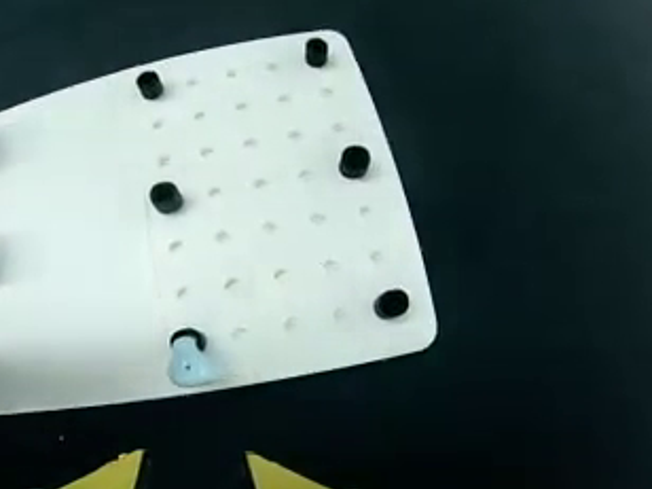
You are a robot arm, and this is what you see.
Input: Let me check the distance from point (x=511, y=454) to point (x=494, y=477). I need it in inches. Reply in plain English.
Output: Taking depth into account, point (x=511, y=454) and point (x=494, y=477) are 0.5 inches apart.
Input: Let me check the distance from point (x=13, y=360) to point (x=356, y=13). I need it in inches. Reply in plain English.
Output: Taking depth into account, point (x=13, y=360) and point (x=356, y=13) are 9.9 inches apart.
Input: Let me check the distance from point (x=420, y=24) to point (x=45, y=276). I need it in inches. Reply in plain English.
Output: Taking depth into account, point (x=420, y=24) and point (x=45, y=276) are 9.4 inches apart.
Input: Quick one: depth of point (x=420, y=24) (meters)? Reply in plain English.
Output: From the lens, point (x=420, y=24) is about 0.233 meters away.
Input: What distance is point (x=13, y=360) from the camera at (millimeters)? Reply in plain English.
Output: Point (x=13, y=360) lies at roughly 155 millimeters from the camera.
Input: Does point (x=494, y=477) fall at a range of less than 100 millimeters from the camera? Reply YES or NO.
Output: NO
